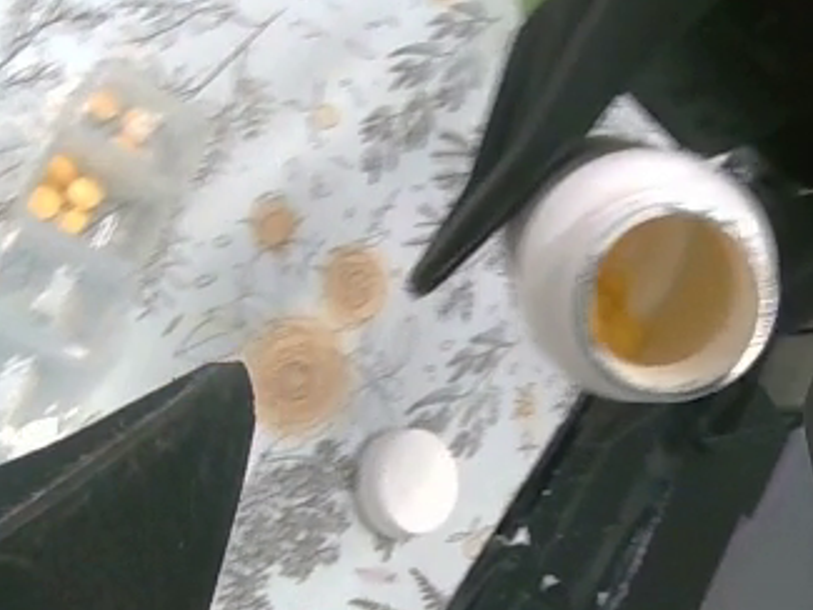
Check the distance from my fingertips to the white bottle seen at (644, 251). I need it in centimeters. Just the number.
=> 4.5
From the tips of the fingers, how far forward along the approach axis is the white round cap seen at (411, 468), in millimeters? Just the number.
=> 99
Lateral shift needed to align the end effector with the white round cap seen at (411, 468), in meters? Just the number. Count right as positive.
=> -0.047
